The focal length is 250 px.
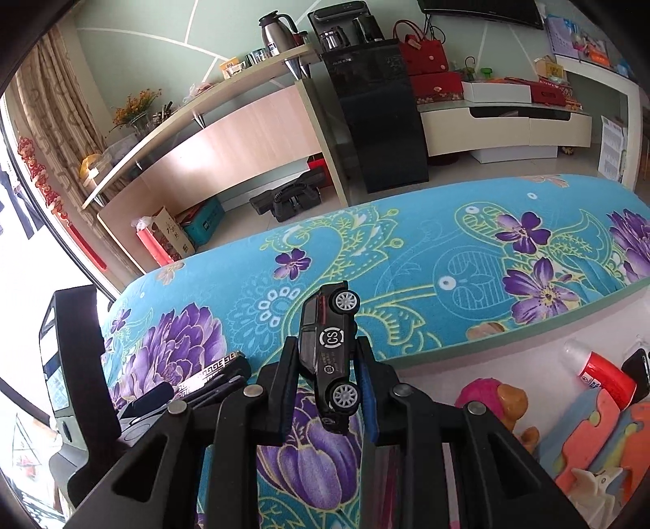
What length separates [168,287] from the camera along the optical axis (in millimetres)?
348

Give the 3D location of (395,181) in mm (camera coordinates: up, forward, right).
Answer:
(471, 1097, 342)

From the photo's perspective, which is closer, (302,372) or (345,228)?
(302,372)

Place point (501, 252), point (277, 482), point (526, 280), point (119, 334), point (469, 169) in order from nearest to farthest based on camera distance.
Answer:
point (277, 482) → point (526, 280) → point (501, 252) → point (119, 334) → point (469, 169)

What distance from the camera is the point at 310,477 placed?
0.128m

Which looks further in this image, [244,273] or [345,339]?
[244,273]

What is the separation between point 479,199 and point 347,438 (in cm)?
27.1

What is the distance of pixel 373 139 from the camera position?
96.3 centimetres

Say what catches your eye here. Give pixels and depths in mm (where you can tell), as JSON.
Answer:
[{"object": "toy box", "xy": [467, 349], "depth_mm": 129}, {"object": "red-and-white tube", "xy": [602, 372]}, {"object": "black toy car", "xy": [331, 357], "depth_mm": 98}]

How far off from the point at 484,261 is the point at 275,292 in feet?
0.663

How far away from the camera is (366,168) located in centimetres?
106.7

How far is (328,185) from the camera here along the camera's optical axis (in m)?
1.239

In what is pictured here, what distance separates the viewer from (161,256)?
1.181 metres

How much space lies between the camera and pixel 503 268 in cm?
17.4

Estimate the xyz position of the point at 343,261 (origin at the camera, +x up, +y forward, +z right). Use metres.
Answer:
(0.018, 0.242, 0.019)

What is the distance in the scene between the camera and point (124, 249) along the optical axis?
3.500 ft

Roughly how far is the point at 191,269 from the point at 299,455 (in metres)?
0.317

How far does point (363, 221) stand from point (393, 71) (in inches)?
36.26
